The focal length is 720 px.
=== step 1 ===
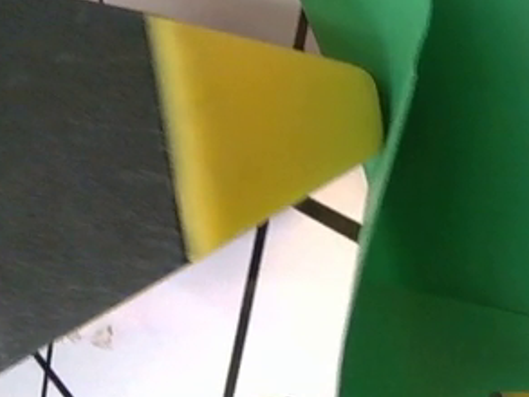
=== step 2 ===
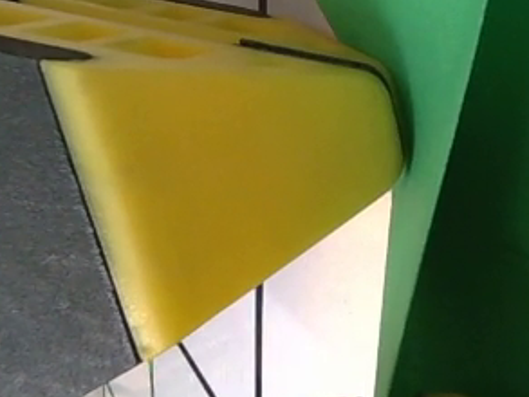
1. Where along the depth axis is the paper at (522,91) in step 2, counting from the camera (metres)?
0.078 meters.
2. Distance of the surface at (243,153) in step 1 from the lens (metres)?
0.105 meters.
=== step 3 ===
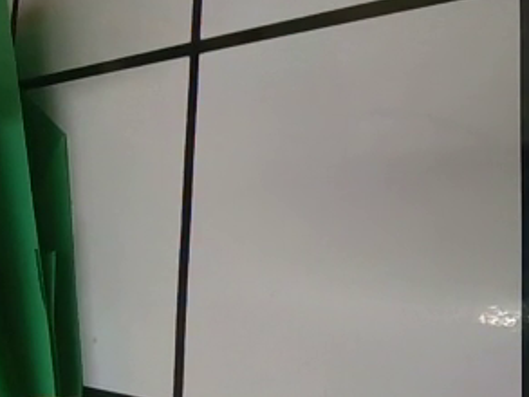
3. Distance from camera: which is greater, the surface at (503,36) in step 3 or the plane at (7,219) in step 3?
The plane at (7,219) in step 3.
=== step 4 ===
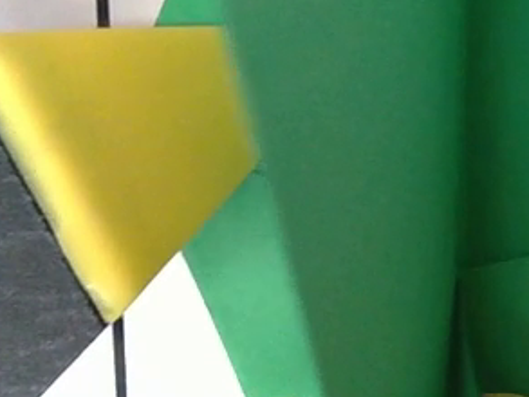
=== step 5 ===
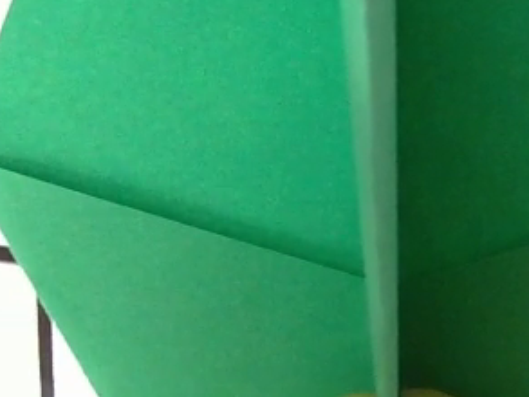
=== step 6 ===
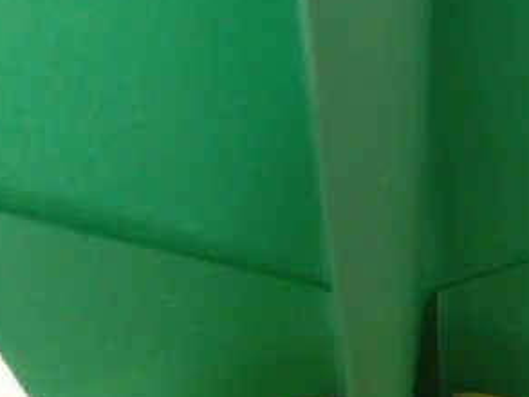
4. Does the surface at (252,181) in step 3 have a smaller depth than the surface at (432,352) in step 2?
No.
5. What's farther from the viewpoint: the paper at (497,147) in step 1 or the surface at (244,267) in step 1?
The surface at (244,267) in step 1.
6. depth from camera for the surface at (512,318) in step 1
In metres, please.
0.110 meters.
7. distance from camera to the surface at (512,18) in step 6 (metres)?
0.079 meters.
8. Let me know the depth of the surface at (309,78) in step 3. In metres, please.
0.176 meters.
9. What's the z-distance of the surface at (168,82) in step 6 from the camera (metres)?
0.085 meters.
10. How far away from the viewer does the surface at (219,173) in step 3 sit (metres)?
0.195 meters.
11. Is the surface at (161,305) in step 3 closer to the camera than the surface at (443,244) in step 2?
No.
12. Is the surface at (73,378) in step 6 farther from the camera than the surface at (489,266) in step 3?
No.
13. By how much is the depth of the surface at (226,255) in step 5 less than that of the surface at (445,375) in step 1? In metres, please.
0.044 meters.
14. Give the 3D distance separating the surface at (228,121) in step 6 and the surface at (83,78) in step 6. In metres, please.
0.018 meters.
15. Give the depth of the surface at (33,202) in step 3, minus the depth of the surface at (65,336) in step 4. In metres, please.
0.162 meters.
